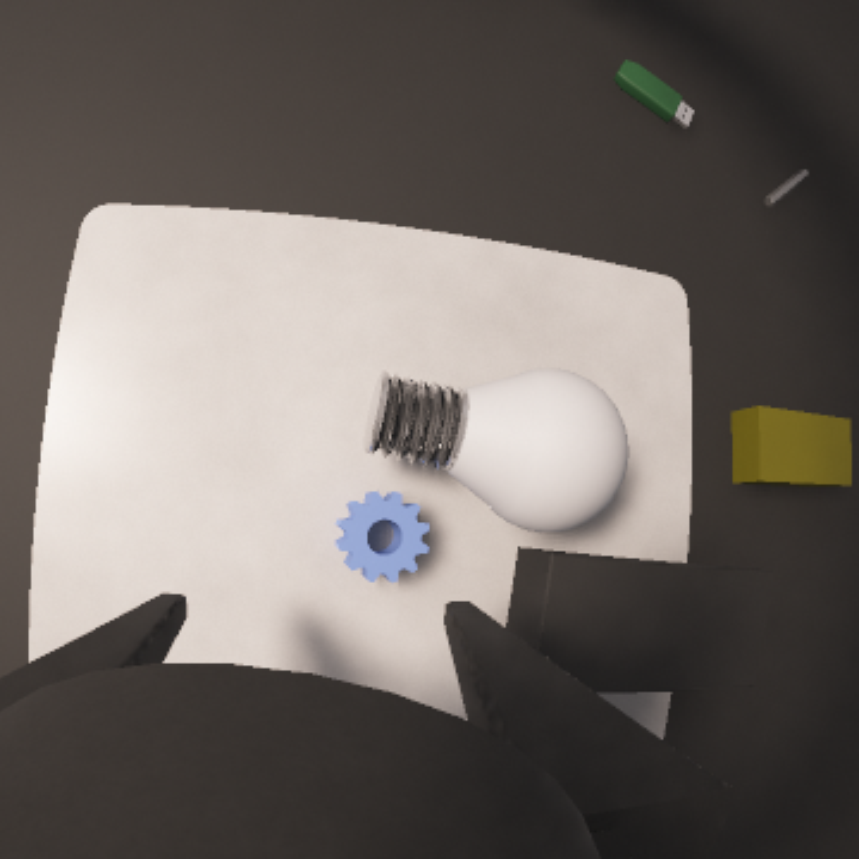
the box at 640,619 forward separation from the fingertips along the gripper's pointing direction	3.5 cm.
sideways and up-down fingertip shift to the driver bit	23.4 cm to the right, 15.3 cm up.
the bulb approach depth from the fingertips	3.1 cm.
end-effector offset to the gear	2.5 cm to the right, 0.3 cm up, 4.8 cm forward.
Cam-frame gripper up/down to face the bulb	Up.
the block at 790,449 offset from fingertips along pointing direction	7.4 cm.
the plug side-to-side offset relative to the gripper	15.1 cm to the right.
